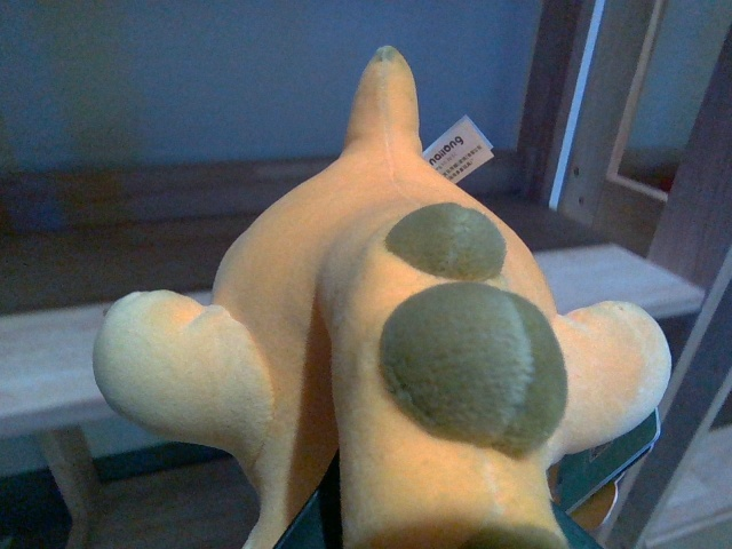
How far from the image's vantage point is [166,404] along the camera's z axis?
0.11m

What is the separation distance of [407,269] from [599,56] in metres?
0.54

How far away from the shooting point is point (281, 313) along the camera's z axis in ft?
0.39

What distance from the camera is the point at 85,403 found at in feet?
0.79

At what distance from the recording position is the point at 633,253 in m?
0.43

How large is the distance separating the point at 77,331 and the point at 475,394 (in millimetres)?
315

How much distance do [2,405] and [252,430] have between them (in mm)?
200

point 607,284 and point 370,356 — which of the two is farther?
point 607,284

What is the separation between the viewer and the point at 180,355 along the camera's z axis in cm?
11.6

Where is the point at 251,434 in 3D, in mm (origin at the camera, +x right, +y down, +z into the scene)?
(-30, 40, 117)

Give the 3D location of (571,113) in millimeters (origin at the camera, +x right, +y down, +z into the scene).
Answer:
(240, -194, 528)

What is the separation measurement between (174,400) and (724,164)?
0.39m

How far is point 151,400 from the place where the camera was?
11.4cm

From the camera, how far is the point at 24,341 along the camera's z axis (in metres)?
0.28

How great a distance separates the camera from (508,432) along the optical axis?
0.05 metres

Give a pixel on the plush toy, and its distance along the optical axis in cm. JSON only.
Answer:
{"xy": [389, 343], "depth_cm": 5.8}

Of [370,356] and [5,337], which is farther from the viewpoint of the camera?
[5,337]

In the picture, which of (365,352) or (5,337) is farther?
(5,337)
